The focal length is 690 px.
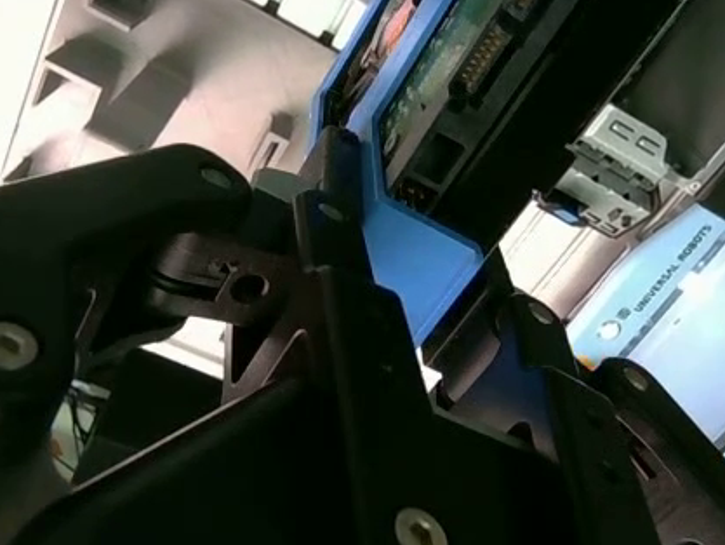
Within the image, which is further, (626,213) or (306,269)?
(626,213)

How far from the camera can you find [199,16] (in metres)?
0.424

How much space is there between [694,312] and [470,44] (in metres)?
0.460

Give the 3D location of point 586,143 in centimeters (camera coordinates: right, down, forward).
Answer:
(11.5, -6.6, 35.3)

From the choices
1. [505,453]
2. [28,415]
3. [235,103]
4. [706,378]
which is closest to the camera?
[28,415]

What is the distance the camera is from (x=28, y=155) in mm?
474

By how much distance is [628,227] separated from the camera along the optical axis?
367 mm

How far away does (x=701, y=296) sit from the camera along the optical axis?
511 mm

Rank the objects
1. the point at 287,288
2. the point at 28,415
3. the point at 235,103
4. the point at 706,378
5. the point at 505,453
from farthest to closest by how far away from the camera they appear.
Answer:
the point at 706,378, the point at 235,103, the point at 287,288, the point at 505,453, the point at 28,415

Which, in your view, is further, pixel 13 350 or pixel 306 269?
pixel 306 269

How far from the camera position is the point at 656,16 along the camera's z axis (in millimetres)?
117

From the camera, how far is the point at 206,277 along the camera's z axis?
4.19 inches

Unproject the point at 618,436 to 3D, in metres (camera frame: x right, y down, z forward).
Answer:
(0.036, 0.023, 0.098)

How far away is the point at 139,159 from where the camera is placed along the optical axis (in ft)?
0.336

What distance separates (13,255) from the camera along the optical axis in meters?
0.077

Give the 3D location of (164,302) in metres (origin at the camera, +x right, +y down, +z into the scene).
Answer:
(-0.030, 0.004, 0.105)

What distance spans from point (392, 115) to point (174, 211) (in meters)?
0.073

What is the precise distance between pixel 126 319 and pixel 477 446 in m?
0.053

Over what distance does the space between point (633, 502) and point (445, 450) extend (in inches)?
1.06

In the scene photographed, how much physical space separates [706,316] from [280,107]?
13.84 inches

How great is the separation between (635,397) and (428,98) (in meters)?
0.069

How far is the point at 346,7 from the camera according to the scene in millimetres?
428

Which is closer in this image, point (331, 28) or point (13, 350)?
point (13, 350)
